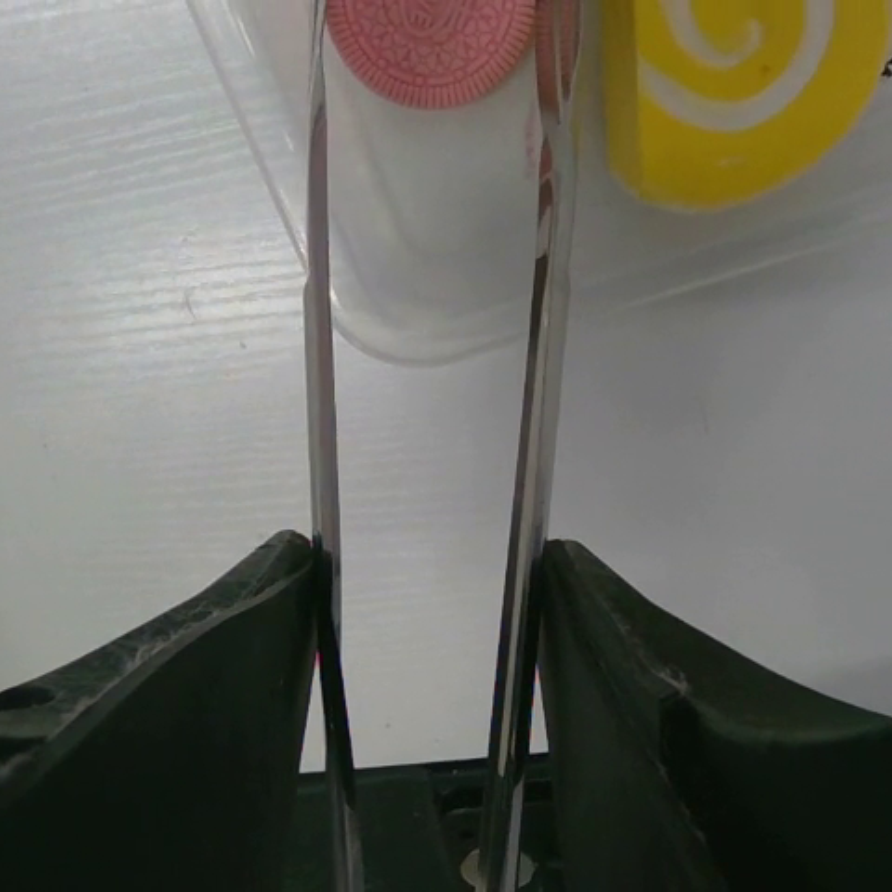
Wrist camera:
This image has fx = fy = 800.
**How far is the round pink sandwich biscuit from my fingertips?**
Distance from the fingertips to the round pink sandwich biscuit: 10.0 centimeters.

